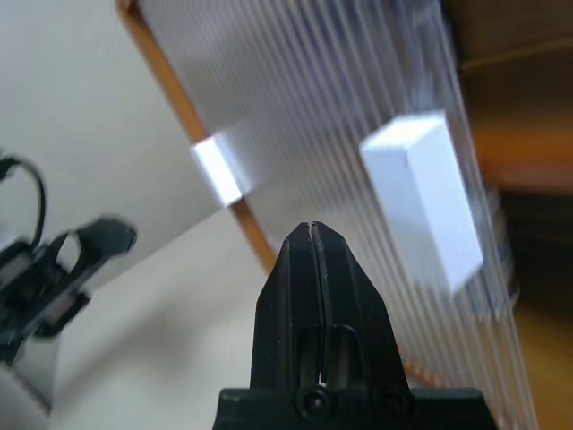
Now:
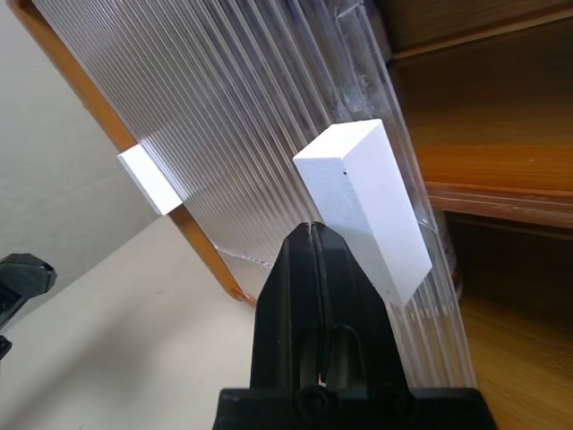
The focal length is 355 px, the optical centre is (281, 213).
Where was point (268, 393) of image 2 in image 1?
on the gripper
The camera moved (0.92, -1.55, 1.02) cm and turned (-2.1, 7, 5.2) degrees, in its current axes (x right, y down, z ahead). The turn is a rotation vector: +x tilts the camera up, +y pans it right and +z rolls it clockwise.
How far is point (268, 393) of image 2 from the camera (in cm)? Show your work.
In image 1: it moves with the camera, so can't triangulate
Estimated depth ≈ 6.0 cm
